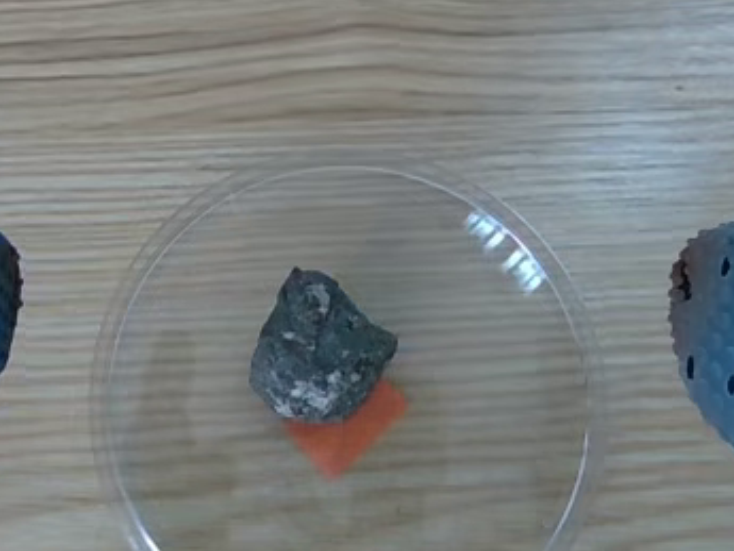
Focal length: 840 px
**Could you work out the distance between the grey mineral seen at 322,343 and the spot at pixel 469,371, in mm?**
29 mm

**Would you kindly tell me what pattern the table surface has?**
Streaky wood grain

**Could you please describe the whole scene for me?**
A dark grey, rough rock with whitish patches sits in the area of a clear round dish, next to an orange patch, on a wood-grain surface. Parts of two bluish, textured gripper fingers are visible at the left and right edges.

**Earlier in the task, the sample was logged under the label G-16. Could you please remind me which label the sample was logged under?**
The sample was logged under the label G-16.

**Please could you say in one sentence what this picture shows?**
The picture shows a gripper's view of a dark rock and a clear round dish on a wooden-looking table.

